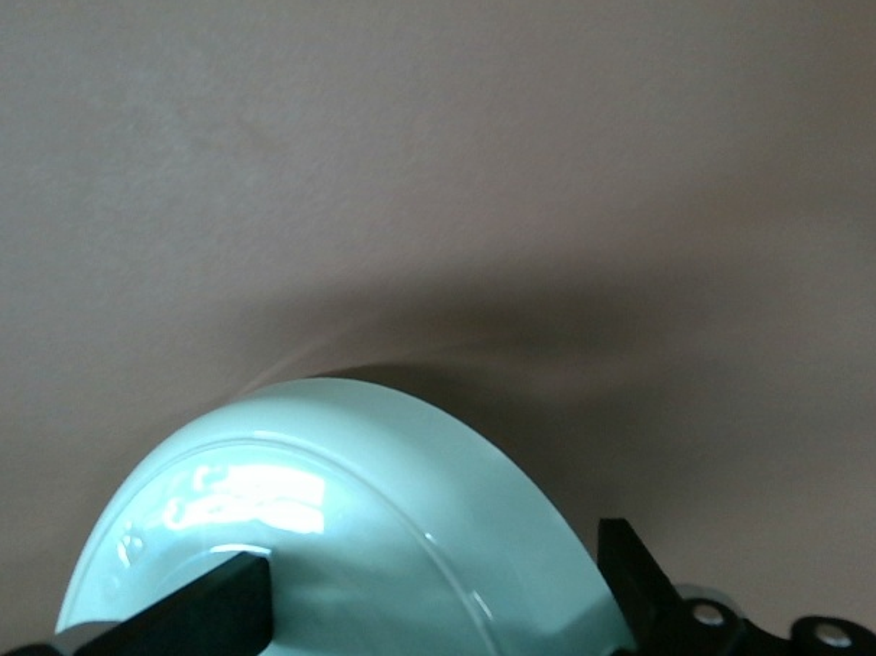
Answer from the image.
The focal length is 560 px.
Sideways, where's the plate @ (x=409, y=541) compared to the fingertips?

That's 2 mm left.

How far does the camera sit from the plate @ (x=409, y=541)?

122 mm.

